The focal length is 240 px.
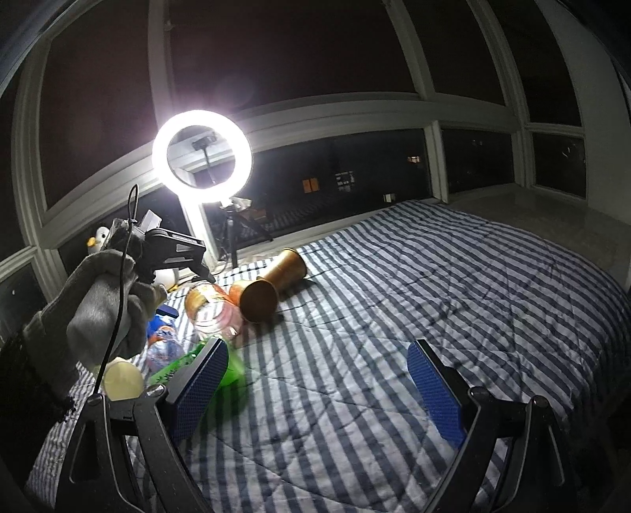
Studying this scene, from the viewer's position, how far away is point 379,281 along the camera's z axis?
43.5 centimetres

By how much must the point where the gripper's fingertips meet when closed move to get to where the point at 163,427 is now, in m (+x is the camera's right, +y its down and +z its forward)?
(-0.048, 0.011, -0.076)

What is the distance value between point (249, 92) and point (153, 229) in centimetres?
61.2

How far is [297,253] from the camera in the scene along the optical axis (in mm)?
481

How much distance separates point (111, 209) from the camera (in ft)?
1.896

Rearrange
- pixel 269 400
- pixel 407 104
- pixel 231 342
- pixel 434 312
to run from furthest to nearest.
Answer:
pixel 407 104, pixel 231 342, pixel 434 312, pixel 269 400

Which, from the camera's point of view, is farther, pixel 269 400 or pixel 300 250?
pixel 300 250

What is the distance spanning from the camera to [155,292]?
225 millimetres

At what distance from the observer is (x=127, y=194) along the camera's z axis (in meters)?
0.567

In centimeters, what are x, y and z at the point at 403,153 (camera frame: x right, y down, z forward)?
(33.0, -46.1, 80.6)

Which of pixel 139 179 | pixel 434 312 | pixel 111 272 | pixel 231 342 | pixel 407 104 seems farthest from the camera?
pixel 407 104

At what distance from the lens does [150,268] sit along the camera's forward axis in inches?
9.72

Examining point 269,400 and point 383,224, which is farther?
point 383,224

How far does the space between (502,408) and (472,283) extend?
36.3 centimetres

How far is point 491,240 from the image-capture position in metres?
0.401

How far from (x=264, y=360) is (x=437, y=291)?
0.291 meters

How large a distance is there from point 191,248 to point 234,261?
0.366m

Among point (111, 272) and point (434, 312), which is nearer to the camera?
point (111, 272)

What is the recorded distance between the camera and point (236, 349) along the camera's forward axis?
35.6 cm

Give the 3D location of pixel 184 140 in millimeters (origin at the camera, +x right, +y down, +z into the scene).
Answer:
(-376, -381, 545)

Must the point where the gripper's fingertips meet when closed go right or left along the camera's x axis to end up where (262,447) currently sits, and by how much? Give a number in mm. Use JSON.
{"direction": "left", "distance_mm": 57}

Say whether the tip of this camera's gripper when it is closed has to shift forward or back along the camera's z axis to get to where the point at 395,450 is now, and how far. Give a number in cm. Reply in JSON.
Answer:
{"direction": "forward", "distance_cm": 4.1}

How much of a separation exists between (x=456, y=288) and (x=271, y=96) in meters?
0.734

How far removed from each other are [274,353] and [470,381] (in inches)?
10.21

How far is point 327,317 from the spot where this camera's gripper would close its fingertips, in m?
0.254

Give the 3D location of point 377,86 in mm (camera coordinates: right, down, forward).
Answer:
(217, -672, 663)

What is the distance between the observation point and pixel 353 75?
0.631 meters
